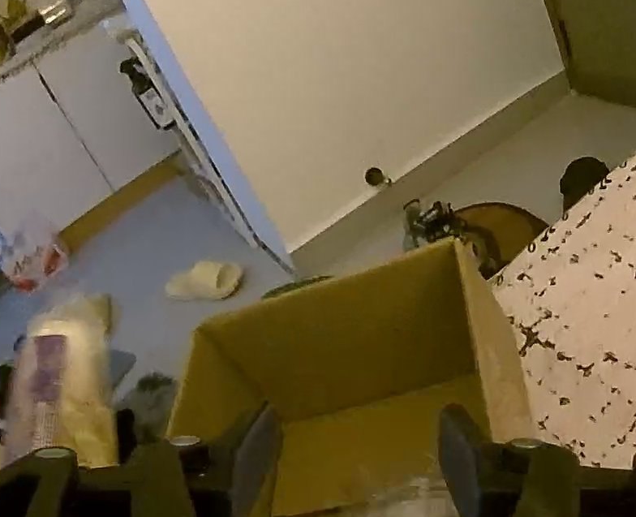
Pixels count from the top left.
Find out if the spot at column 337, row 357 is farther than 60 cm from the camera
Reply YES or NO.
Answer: NO
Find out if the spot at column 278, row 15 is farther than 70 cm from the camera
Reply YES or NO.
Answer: YES
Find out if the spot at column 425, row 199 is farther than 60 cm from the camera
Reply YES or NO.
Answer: YES
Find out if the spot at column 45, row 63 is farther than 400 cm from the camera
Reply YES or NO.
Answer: NO
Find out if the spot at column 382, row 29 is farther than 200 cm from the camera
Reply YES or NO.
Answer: NO
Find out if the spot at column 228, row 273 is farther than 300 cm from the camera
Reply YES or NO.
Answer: NO
